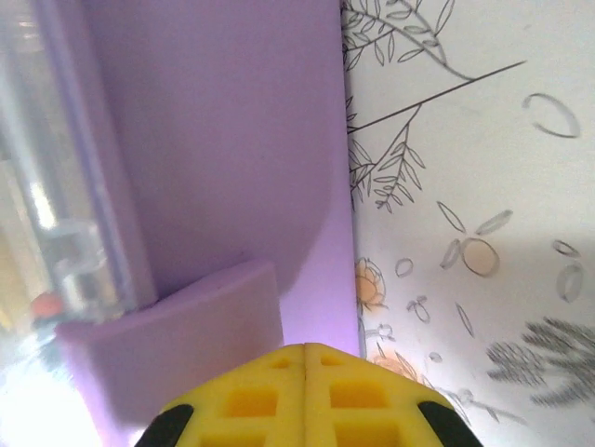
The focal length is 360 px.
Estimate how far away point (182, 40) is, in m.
0.075
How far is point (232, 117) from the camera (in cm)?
8.6
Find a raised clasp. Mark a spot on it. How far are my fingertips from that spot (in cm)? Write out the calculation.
Where the fingertips would meet: at (304, 361), depth ≈ 9.3 cm
Raised clasp: at (177, 326), depth ≈ 7.5 cm
Forward = object depth - fingertip depth = 7.5 - 9.3 = -1.8 cm
Right of the fingertips ≈ -2.7 cm
Down from the fingertips ≈ -1.4 cm
Distance = √(forward² + right² + down²) = √((-1.8)² + (-2.7)² + (-1.4)²) = 3.5 cm
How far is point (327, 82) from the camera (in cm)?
10.1
